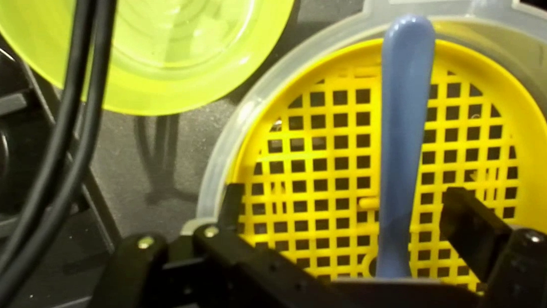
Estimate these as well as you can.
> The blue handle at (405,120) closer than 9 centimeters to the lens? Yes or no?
No
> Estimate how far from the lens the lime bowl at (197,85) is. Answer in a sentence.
It's roughly 17.6 centimeters from the lens.
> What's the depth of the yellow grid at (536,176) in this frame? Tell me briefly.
Depth: 17.7 centimeters.
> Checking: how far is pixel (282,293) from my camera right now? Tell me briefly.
Approximately 8.1 centimeters.
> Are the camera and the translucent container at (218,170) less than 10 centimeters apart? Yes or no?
No
